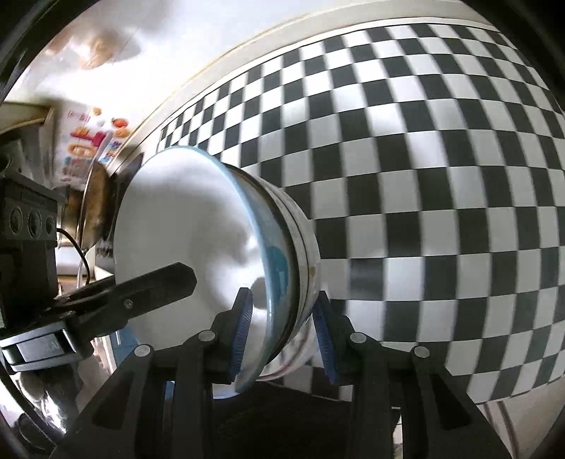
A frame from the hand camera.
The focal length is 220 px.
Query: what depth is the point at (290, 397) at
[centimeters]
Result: 22.9 cm from the camera.
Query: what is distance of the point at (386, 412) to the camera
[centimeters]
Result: Its depth is about 4.1 cm.
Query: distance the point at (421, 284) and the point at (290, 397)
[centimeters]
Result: Just about 20.8 cm.
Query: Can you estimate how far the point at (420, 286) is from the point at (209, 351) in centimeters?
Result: Roughly 18.7 cm.
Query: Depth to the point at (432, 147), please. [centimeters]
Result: Looks like 16.9 cm.
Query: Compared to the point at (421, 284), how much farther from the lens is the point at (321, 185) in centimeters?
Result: Around 6.1 cm deeper.
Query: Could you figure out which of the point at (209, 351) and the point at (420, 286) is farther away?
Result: The point at (420, 286) is farther.
